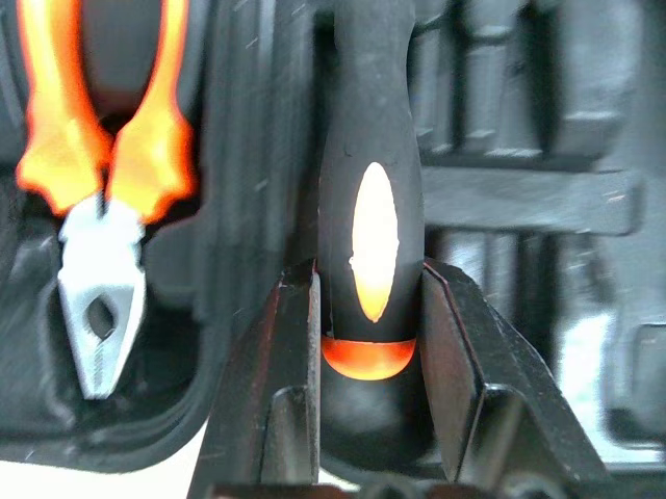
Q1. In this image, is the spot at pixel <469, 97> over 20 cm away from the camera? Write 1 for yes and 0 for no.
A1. 0

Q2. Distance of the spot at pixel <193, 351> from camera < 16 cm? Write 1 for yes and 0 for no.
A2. 1

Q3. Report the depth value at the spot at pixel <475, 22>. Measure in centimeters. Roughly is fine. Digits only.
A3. 11

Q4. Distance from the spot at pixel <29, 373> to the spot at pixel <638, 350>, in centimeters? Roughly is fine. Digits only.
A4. 17

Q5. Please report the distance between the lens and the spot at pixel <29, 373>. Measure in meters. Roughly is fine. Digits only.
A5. 0.11

